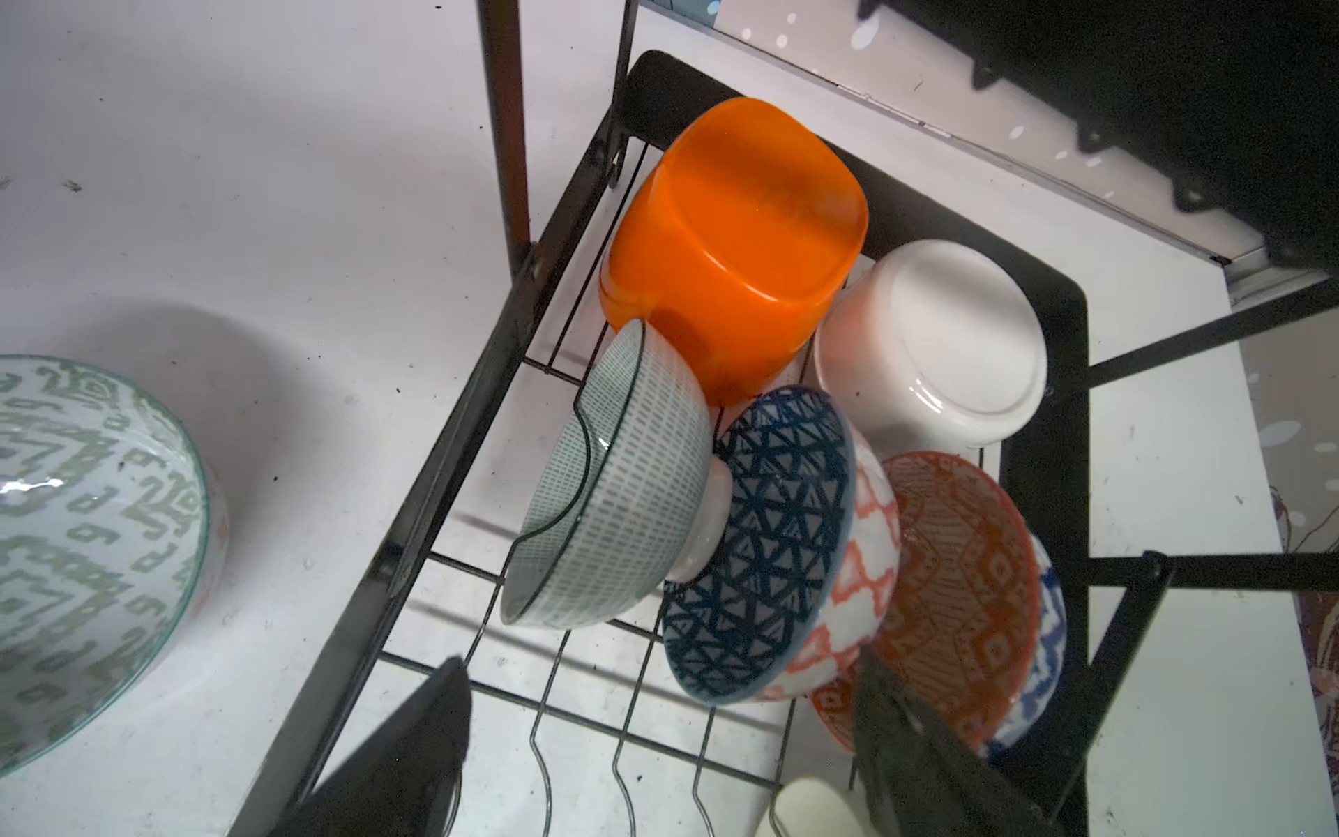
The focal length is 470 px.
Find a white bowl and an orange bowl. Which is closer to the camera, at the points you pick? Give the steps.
White bowl: at (927, 344), depth ~ 22.2 cm
Orange bowl: at (741, 231), depth ~ 17.8 cm
Compare the depths: 17.8 < 22.2
Closer: orange bowl
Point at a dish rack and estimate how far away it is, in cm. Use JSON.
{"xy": [1057, 455], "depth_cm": 25.0}
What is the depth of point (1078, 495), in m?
0.233
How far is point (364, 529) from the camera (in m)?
0.210
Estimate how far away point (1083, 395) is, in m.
0.248
